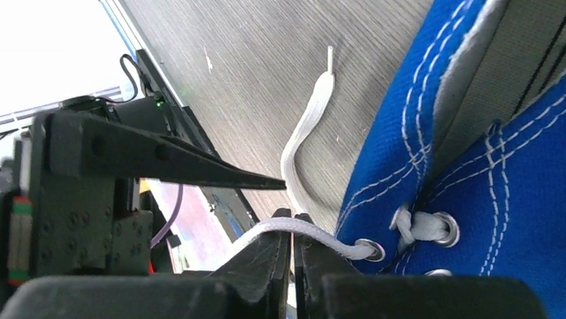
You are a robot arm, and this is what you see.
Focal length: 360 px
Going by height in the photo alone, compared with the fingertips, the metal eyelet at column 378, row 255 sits lower.
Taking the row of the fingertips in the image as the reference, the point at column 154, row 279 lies below it.
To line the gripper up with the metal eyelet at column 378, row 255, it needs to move 0.027 m right.
